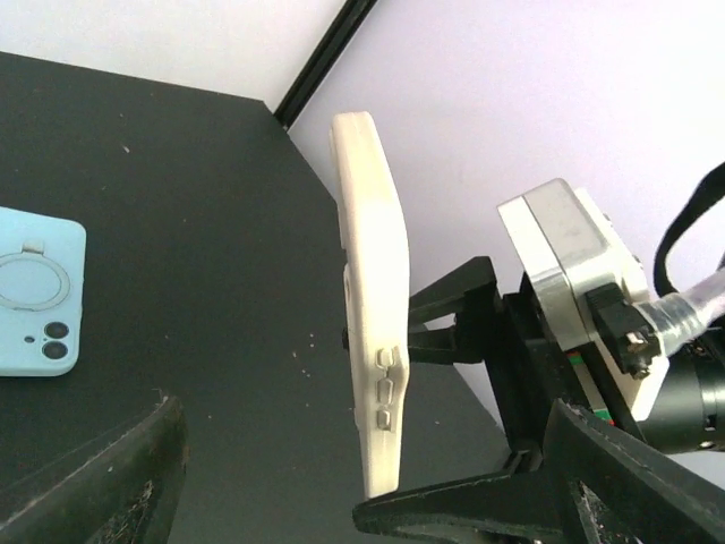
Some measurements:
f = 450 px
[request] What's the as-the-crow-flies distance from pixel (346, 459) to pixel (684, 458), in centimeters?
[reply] 43.6 cm
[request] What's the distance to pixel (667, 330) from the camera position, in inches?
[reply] 4.5 in
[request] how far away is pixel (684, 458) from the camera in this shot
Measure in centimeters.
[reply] 55.3 cm
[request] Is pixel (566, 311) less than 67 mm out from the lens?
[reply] no
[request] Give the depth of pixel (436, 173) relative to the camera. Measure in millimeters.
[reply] 710 mm
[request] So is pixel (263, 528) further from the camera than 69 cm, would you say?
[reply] no
